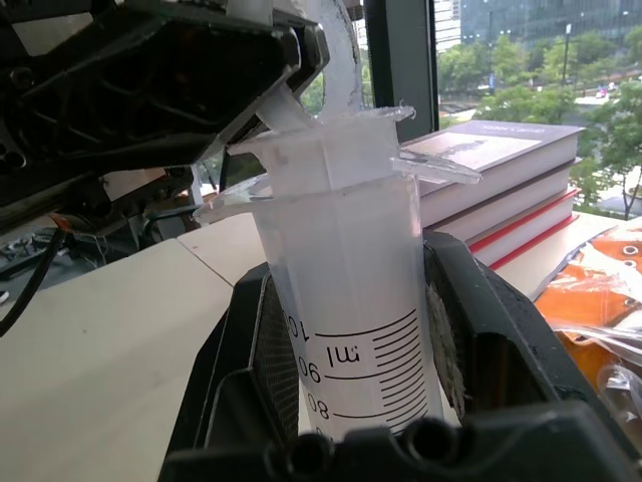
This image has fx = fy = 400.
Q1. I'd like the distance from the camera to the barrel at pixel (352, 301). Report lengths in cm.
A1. I'd estimate 7.7 cm.

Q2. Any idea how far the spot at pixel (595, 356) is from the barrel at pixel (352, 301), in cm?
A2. I get 20.1 cm.

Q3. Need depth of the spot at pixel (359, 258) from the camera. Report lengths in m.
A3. Looks like 0.076 m.

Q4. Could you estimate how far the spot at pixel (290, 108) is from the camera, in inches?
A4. 3.0 in from the camera.

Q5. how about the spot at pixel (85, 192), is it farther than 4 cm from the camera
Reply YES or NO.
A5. YES

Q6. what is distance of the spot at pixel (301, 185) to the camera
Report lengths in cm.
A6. Somewhere near 7.4 cm.

